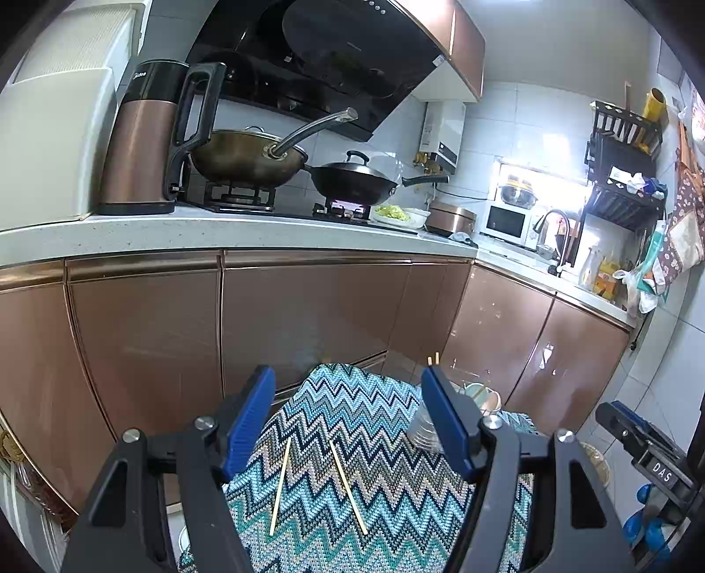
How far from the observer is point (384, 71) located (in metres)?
0.747

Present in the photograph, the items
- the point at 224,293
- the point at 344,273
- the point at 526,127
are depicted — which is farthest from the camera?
the point at 526,127

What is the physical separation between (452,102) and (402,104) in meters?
0.399

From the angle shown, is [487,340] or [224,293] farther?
[487,340]

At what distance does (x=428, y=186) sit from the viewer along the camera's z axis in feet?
5.607

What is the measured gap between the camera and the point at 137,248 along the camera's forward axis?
279mm

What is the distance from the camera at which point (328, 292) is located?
1.932 feet

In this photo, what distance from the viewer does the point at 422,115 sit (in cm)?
140.5

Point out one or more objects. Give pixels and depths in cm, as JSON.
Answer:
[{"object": "zigzag cloth", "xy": [374, 423], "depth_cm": 50.2}, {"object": "kettle", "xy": [141, 146], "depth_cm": 26.1}]

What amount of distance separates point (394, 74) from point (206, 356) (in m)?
1.117

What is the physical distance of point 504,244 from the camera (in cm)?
155.4

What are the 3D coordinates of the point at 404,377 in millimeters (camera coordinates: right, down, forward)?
(243, 355, 1125)

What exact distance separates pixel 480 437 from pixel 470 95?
5.299 ft

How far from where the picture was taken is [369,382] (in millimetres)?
633

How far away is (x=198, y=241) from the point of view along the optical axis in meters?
0.346

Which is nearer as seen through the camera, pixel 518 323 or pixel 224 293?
pixel 224 293

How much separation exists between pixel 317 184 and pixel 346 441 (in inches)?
31.29

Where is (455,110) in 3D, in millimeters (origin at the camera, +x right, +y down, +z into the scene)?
(708, -1234, 1385)
